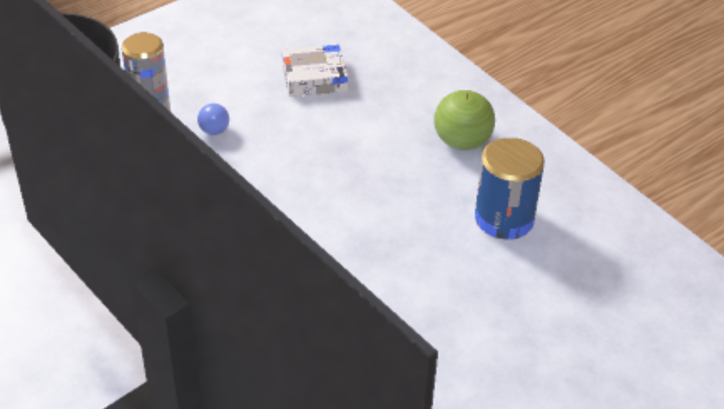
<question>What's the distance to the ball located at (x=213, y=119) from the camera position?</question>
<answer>Roughly 1566 millimeters</answer>
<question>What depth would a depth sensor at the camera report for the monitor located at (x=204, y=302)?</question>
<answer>Roughly 1013 millimeters</answer>
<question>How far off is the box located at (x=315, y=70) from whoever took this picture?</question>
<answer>Roughly 1651 millimeters</answer>
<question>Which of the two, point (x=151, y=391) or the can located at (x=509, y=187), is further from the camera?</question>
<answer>The can located at (x=509, y=187)</answer>
